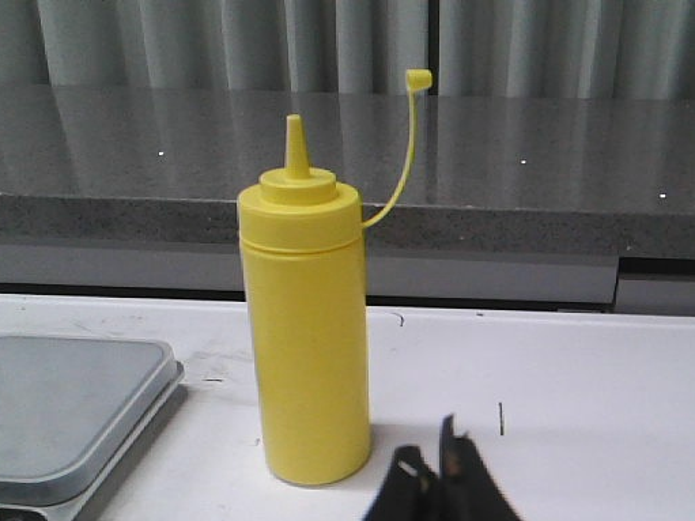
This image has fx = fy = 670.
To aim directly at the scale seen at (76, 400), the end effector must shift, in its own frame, down.
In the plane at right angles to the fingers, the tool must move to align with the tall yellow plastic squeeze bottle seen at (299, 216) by 2.5 inches left and 0.0 inches up.
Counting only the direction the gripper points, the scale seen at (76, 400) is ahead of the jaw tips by 10.1 inches.
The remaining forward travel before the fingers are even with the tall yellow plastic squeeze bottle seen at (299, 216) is 8.4 inches.
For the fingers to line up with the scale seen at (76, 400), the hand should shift 8.3 inches left.
